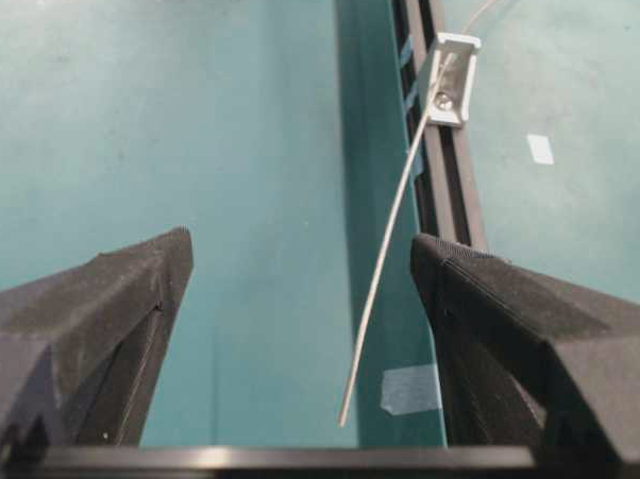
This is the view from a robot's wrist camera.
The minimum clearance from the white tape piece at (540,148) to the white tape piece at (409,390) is 132 millimeters.
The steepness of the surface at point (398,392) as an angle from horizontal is 1°.
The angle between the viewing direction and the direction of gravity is 33°.
